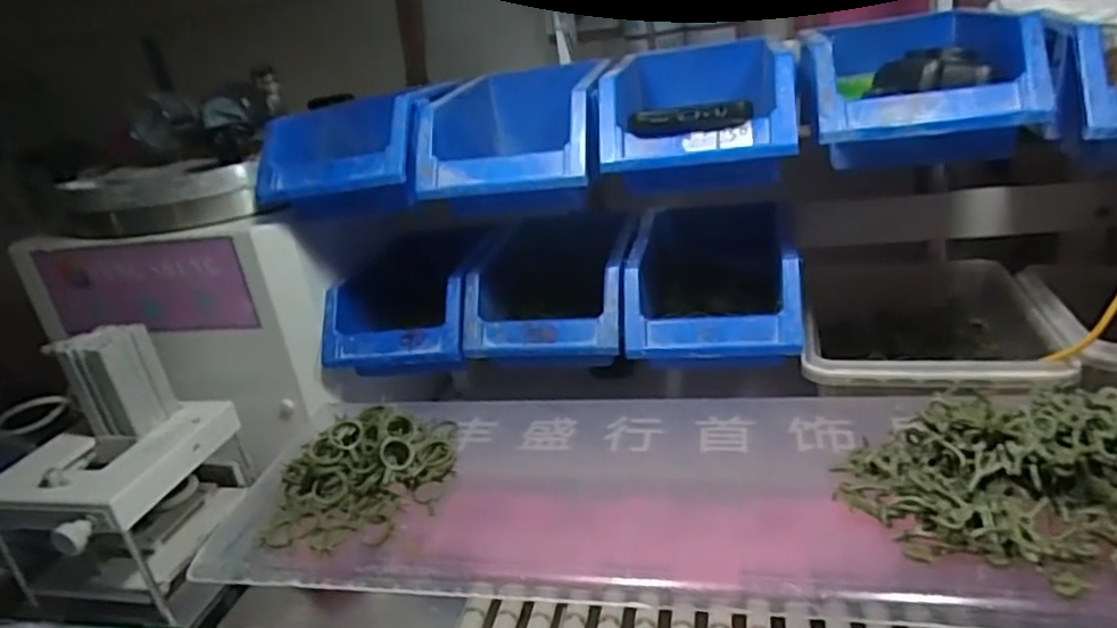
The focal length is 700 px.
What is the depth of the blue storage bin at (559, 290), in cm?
58.8
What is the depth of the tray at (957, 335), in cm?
54.7
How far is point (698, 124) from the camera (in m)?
0.468
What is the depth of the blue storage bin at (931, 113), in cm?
47.0
